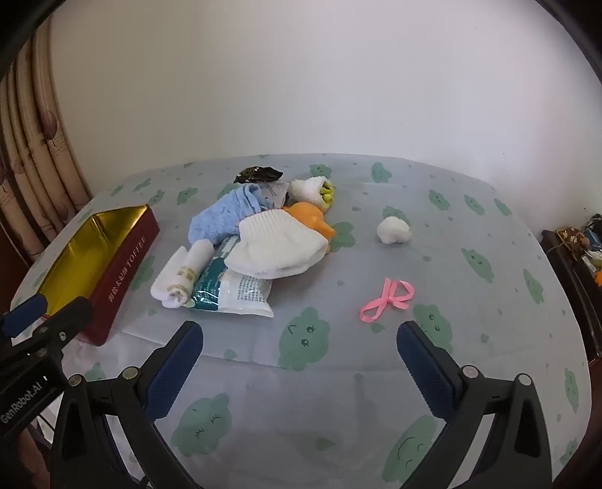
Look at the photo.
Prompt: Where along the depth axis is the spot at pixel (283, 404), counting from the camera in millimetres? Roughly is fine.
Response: 159 mm

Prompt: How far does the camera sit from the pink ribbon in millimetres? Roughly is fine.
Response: 223 mm

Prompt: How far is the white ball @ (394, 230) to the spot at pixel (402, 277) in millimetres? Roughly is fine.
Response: 58 mm

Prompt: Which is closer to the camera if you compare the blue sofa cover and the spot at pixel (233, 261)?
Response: I'd need a view that shows the blue sofa cover, and this one doesn't.

